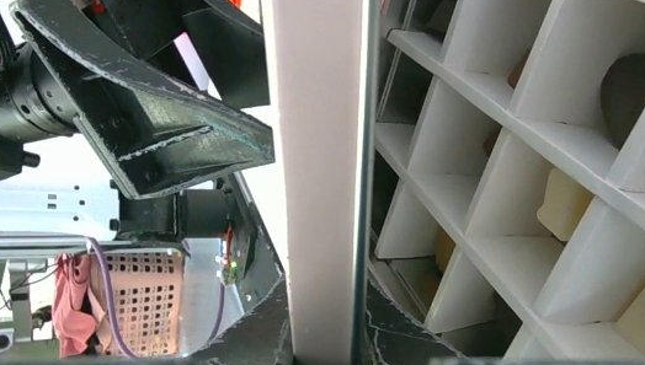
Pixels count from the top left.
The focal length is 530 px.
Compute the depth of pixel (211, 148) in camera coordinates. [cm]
24.7
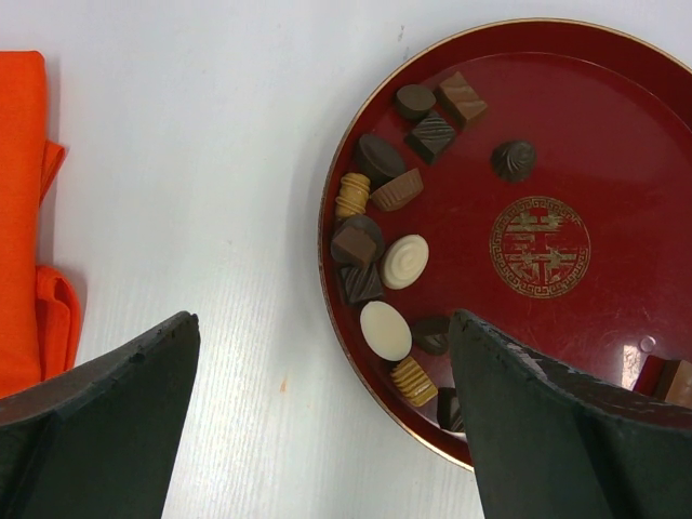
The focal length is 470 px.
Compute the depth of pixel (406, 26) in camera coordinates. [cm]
33.7
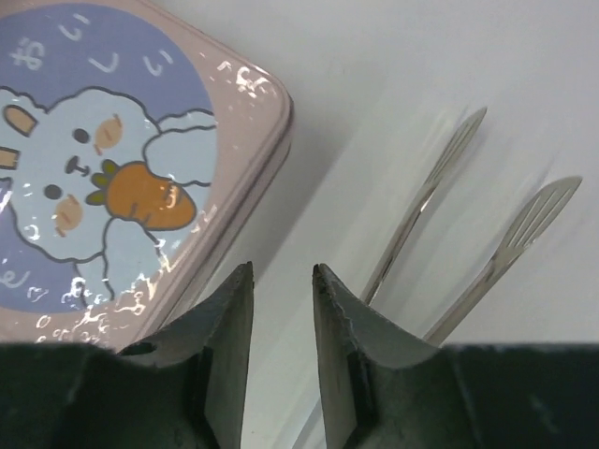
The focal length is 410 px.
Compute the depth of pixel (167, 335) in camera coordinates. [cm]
8.2
